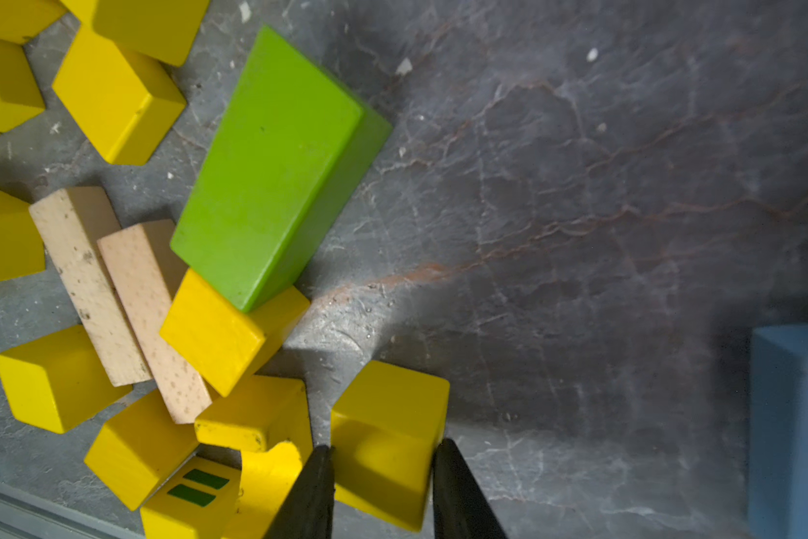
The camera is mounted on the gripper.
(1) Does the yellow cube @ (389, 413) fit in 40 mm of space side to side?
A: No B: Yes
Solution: B
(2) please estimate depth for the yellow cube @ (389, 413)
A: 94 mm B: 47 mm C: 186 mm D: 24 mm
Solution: A
